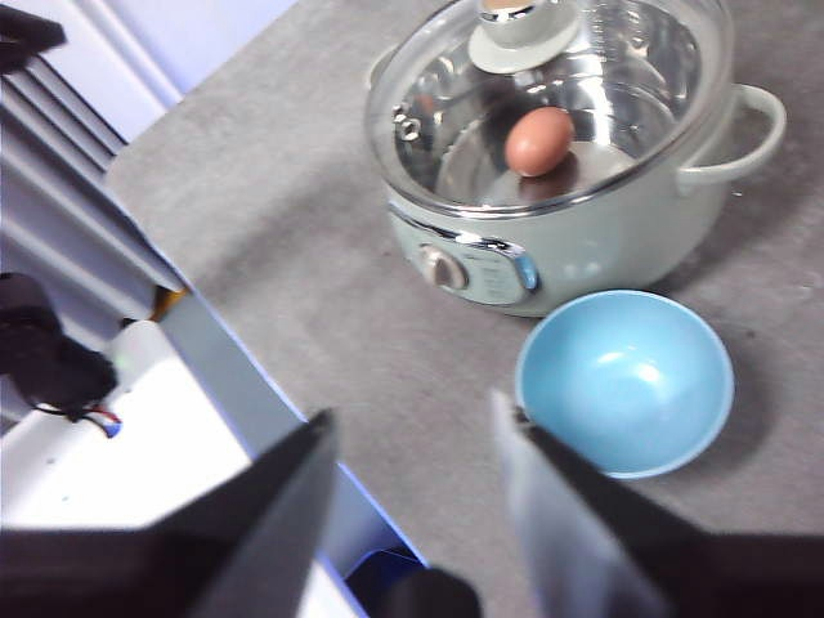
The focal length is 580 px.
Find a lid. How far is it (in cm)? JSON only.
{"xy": [636, 76], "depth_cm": 43.2}
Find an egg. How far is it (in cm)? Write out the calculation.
Location: (538, 140)
Edge pixels: (519, 120), (560, 161)
Size in the image = √((560 - 519)² + (161 - 120)²) = 58 px
Actual size ≈ 4.3 cm
Depth = focal length · actual size / size in the image = 580 · 4.3 / 58 = 43.0 cm
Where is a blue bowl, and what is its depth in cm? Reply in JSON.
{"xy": [625, 376], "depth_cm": 39.3}
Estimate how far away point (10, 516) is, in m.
0.527
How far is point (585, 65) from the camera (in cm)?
45.3
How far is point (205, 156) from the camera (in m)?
0.721
